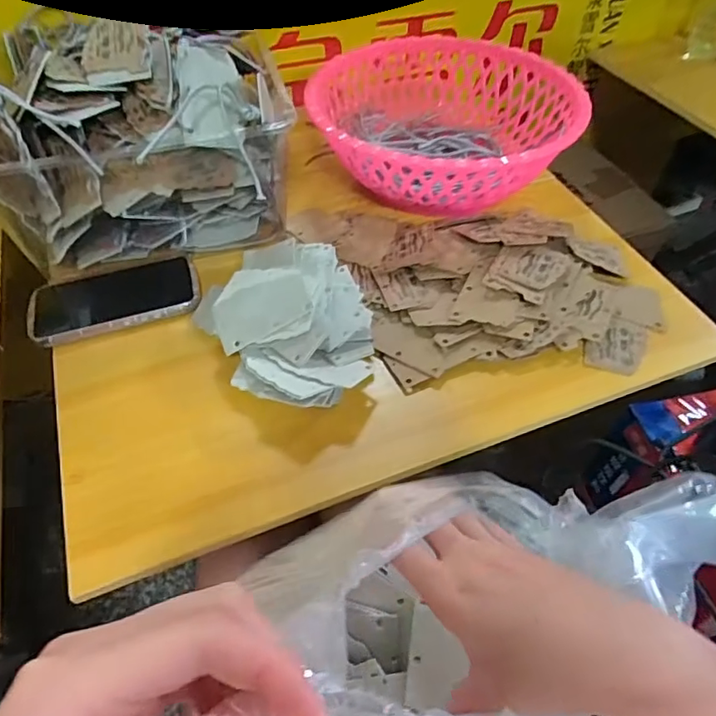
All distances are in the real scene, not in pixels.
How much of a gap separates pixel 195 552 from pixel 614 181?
3.050 ft

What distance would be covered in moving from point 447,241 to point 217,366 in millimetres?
265

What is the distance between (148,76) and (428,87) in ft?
1.36

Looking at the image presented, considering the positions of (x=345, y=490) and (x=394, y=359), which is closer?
(x=345, y=490)

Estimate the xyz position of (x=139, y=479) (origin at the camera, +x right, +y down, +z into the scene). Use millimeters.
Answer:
(-171, 95, 429)

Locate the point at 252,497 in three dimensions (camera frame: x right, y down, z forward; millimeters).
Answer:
(-82, 109, 428)

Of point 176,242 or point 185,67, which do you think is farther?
point 176,242

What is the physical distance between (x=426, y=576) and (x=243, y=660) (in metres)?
0.16

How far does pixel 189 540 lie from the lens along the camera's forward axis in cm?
40.5

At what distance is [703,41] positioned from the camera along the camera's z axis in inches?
38.62

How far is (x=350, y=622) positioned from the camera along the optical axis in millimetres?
396

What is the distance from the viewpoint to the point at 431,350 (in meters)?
0.50

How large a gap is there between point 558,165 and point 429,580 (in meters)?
0.94

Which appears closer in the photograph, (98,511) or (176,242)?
(98,511)

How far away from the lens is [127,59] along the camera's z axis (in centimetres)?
47.6

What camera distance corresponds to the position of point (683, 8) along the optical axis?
3.364 ft

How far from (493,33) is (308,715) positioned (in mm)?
968

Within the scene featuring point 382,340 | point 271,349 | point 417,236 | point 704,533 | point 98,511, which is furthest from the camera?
point 417,236

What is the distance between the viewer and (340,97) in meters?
0.69

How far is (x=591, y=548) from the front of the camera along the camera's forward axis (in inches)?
11.43

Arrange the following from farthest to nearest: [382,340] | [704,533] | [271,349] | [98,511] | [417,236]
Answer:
[417,236] → [382,340] → [271,349] → [98,511] → [704,533]

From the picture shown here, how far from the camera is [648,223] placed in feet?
3.06

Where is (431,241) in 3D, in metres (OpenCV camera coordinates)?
(0.078, -0.123, 0.578)
